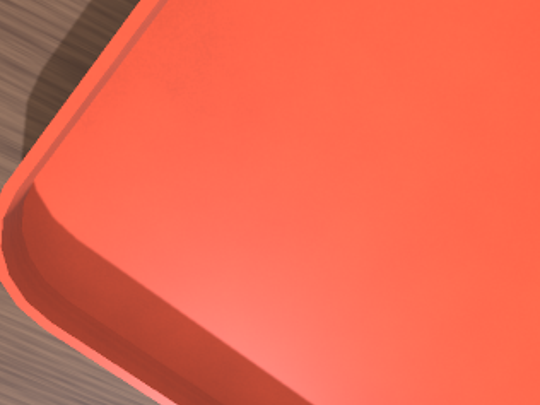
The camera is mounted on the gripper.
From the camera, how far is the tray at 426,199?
approximately 16 centimeters

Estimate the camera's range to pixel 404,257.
approximately 16 centimeters

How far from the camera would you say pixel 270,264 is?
approximately 17 centimeters

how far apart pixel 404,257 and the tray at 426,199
approximately 2 centimeters

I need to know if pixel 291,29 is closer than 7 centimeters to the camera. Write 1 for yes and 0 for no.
0

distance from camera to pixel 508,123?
approximately 15 centimeters

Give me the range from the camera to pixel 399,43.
approximately 14 centimeters

